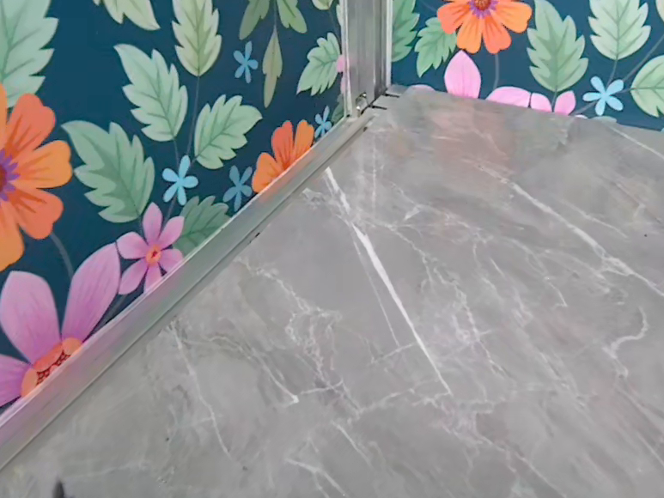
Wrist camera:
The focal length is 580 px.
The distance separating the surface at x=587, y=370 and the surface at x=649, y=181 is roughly 184 mm.
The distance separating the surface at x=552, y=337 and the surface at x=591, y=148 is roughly 204 mm.
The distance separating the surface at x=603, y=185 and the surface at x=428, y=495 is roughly 255 mm.
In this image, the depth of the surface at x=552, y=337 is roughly 281 mm.
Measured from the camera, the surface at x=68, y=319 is 355 mm away.
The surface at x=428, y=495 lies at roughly 225 mm from the camera.
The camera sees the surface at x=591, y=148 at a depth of 426 mm.
